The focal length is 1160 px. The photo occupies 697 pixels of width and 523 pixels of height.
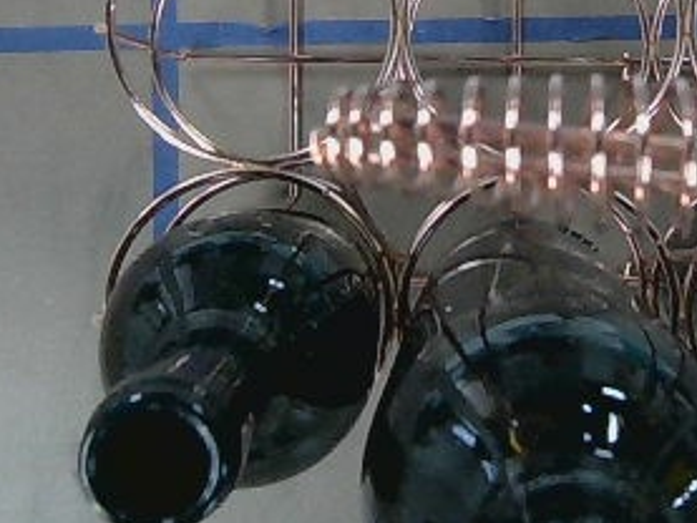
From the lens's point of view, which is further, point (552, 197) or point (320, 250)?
point (320, 250)

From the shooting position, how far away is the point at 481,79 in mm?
457

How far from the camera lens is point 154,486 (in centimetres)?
21.5

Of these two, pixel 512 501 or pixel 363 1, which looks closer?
pixel 512 501

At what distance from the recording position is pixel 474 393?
20.4cm

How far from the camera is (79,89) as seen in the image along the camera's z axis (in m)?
0.472

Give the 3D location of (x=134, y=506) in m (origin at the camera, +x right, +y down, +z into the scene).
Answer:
(-0.037, 0.043, 0.216)

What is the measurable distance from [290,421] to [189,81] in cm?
21.2

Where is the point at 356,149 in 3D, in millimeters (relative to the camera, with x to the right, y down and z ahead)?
(1, -14, 151)

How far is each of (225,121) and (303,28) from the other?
0.157ft

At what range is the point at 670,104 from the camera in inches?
6.22

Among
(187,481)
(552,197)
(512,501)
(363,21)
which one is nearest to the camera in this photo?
(552,197)

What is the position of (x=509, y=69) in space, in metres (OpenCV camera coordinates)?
(0.064, -0.076, 0.456)

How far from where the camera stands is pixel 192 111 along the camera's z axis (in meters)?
0.468

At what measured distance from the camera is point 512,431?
19.1 centimetres

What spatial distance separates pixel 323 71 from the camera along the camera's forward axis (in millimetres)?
463

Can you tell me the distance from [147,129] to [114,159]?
17mm

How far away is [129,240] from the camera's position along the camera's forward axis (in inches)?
18.53

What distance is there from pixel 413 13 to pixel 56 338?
7.43 inches

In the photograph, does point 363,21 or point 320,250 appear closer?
point 320,250

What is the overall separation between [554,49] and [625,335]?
26.2 centimetres

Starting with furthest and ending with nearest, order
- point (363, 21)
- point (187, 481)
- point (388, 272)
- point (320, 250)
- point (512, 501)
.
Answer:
point (363, 21)
point (388, 272)
point (320, 250)
point (187, 481)
point (512, 501)

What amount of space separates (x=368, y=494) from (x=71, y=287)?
278mm
